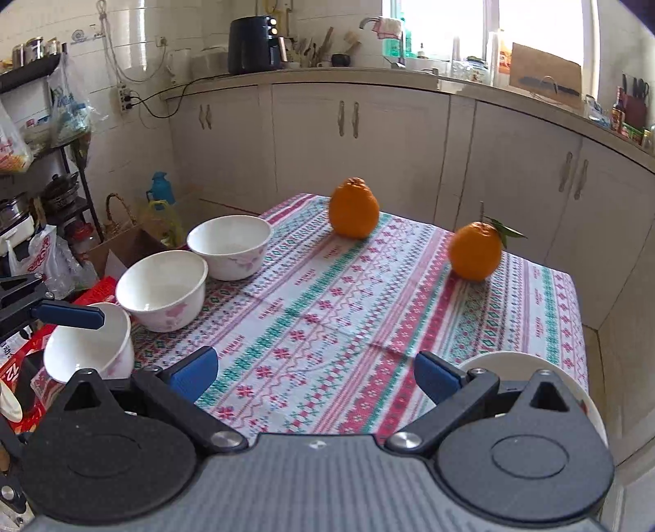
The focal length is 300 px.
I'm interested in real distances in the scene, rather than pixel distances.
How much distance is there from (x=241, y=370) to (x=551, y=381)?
0.865ft

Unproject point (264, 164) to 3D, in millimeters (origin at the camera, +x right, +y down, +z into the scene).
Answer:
(-253, -559, 1380)

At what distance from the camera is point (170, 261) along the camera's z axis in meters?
0.351

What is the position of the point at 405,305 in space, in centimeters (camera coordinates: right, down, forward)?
(10.6, 3.0, 35.5)

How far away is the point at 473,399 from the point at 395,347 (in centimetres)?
24.1

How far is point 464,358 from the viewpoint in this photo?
0.291 meters

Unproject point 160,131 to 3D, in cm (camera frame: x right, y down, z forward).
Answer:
(-95.5, -91.4, 152.1)

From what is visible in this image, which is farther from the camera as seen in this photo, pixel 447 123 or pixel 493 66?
pixel 493 66

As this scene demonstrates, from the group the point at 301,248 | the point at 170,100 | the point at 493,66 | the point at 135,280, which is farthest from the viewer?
the point at 170,100

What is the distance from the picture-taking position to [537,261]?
90.9 centimetres

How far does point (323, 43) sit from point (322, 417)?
68.34 inches

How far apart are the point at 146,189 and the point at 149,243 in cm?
85.4

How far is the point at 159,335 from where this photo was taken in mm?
314

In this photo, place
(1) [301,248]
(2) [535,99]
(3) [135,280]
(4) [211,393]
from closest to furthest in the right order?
1. (4) [211,393]
2. (3) [135,280]
3. (1) [301,248]
4. (2) [535,99]

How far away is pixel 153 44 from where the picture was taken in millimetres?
1195

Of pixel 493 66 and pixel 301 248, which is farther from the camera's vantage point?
pixel 493 66

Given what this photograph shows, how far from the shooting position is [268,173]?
140.0 cm

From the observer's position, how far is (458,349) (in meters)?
0.301

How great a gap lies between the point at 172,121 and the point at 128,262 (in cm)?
107.4

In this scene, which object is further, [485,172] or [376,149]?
[376,149]

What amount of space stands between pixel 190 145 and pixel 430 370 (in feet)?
6.135

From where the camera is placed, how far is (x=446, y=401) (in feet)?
0.235

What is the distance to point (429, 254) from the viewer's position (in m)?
0.445
